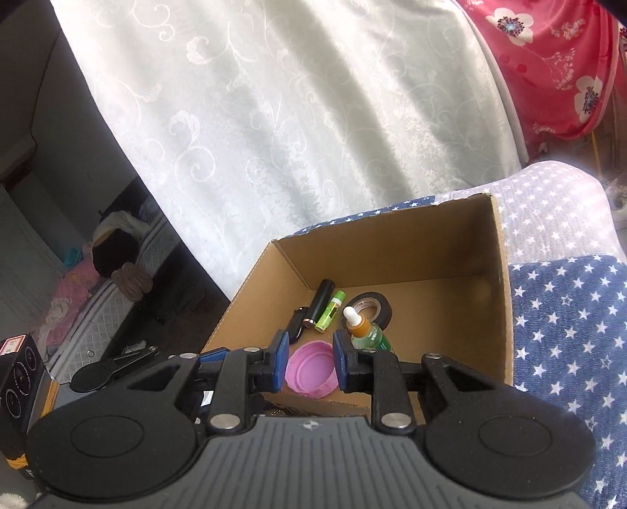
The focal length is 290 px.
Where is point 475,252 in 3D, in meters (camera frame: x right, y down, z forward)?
(0.191, -0.019, 0.311)

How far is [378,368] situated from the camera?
83mm

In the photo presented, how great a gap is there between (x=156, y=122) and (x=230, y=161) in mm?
182

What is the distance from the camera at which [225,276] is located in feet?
1.789

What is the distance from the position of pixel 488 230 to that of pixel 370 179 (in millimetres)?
719

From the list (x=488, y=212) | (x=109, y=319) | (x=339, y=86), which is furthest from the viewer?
(x=109, y=319)

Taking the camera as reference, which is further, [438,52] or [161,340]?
[161,340]

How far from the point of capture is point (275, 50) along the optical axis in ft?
2.055

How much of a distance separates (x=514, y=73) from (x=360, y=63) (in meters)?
0.660

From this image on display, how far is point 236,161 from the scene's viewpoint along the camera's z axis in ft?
1.857

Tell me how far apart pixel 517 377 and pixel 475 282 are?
0.142m

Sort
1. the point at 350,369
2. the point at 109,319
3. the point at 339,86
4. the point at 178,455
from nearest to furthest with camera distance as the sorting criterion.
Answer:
the point at 178,455
the point at 350,369
the point at 339,86
the point at 109,319

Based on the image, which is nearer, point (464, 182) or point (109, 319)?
point (464, 182)

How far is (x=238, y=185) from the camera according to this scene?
1.905 feet

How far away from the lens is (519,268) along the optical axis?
0.982 ft

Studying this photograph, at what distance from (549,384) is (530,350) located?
0.046 metres

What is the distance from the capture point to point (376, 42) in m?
0.685

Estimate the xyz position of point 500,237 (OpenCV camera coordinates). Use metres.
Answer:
(0.152, -0.026, 0.206)

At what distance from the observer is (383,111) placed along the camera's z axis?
2.637 ft

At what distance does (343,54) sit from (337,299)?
707 mm

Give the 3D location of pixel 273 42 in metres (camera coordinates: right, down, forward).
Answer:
(-0.126, -0.631, 0.612)

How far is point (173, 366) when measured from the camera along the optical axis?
0.078 m

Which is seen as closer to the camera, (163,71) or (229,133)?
(163,71)
